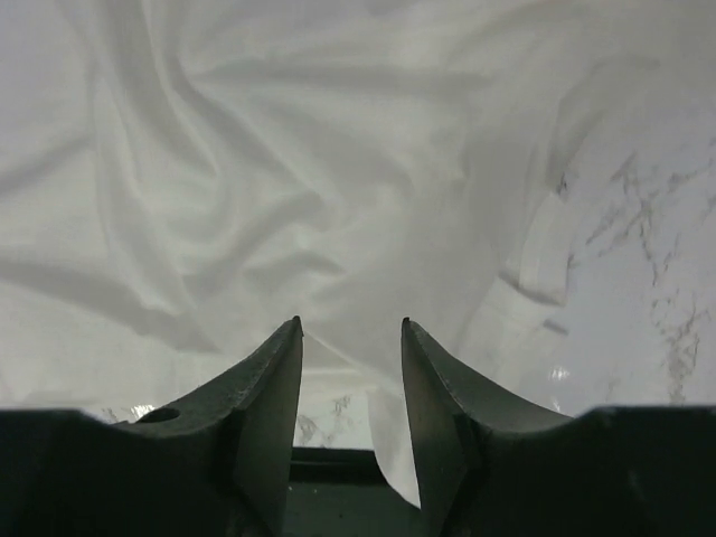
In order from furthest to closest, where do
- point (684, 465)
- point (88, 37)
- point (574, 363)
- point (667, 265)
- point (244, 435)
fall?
point (574, 363) → point (667, 265) → point (88, 37) → point (244, 435) → point (684, 465)

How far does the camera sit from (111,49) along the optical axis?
21.8 cm

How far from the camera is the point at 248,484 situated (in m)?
0.076

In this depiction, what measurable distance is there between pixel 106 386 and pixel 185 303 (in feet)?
0.332

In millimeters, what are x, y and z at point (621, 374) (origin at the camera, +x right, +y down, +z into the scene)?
(179, 71, 292)

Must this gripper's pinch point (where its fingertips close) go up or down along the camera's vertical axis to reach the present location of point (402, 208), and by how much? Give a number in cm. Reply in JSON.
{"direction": "up", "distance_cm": 5.5}

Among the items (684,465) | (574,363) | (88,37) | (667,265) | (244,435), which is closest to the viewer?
(684,465)

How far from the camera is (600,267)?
25.9cm

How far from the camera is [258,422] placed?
0.278 feet

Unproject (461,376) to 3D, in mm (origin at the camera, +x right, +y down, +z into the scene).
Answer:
(23, 23, 95)

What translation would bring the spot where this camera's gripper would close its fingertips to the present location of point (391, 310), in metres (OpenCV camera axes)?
(0.024, 0.005, 0.128)

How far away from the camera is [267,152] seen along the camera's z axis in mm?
238

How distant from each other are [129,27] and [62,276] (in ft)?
0.521

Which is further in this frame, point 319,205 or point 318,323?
point 318,323

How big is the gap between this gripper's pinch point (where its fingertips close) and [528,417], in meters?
0.085

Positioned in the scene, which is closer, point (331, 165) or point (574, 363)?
point (331, 165)

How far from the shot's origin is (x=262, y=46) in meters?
0.215

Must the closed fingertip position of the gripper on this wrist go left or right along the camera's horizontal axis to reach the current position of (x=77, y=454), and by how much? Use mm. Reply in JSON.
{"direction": "left", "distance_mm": 21}

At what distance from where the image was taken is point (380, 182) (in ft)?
0.795

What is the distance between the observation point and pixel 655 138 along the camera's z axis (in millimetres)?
226

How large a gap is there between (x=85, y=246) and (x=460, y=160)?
0.230 m

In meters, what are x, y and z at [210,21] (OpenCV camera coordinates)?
(-0.071, -0.121, 0.211)

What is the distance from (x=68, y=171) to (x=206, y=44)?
110 mm

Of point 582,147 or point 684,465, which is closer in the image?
point 684,465

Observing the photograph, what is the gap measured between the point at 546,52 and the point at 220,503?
0.232 m

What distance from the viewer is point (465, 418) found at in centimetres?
6.9

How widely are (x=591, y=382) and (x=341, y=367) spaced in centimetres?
17.1
